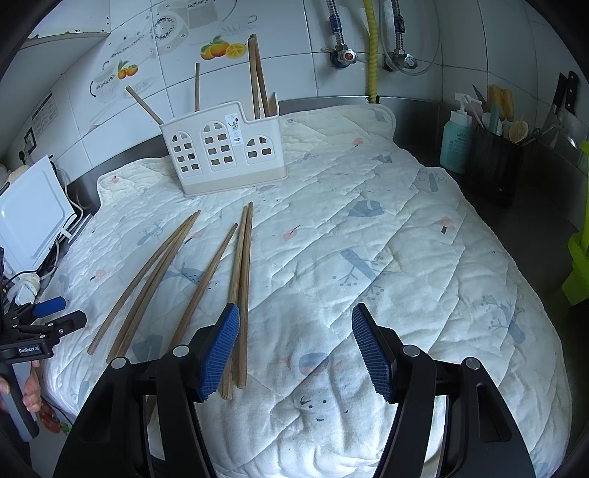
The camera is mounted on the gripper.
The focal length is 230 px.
**Question:** Which has more distance from the camera: the spot at pixel (125,101) or the spot at pixel (139,360)?
**Answer:** the spot at pixel (125,101)

**Question:** Camera distance of the spot at pixel (140,153)?
**Answer:** 427 millimetres

**Question:** How far is the spot at pixel (236,390) from me, looking through this camera?
**Answer:** 132 millimetres

**Question:** Say how far the spot at pixel (139,360) is from the spot at pixel (125,101).
**Answer:** 571 millimetres

**Question:** Which is further into the scene, the spot at pixel (295,333) or the spot at pixel (380,390)?
**Answer:** the spot at pixel (295,333)

**Question:** Based on this photo, what's the distance between the spot at pixel (380,390) and the spot at pixel (295,333)?
**Answer:** 97 millimetres

